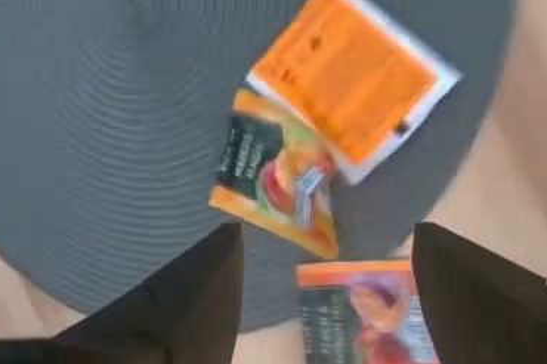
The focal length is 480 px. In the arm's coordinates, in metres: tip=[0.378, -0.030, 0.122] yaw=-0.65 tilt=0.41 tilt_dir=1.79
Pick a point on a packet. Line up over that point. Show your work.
Packet: at (348, 70)
Going straight down, the gripper lands at: (391, 175)
Gap right in the image ≈ -0.020 m
Gap up in the image ≈ 0.049 m
Image right, in the arm's axes = (cos(yaw), sin(yaw)) = (cos(-0.65), sin(-0.65)) = (0.796, -0.605)
Image up, in the arm's axes = (-sin(yaw), cos(yaw)) = (0.605, 0.796)
Move = gap right × image right + gap up × image up = -0.020 × (0.796, -0.605) + 0.049 × (0.605, 0.796) = (0.014, 0.051) m
Target = tip + move = (0.378, -0.030) + (0.014, 0.051) = (0.392, 0.021) m
Length of the move = √(0.014² + 0.051²) = 0.053 m
Lined up already (within 0.02 m)? 0.053 ≥ 0.02, so no
